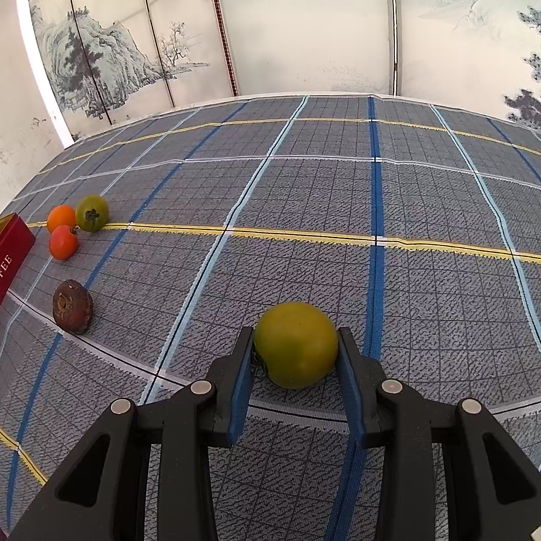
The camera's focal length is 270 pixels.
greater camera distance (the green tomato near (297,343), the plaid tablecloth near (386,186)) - the plaid tablecloth
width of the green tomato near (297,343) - 0.033 meters
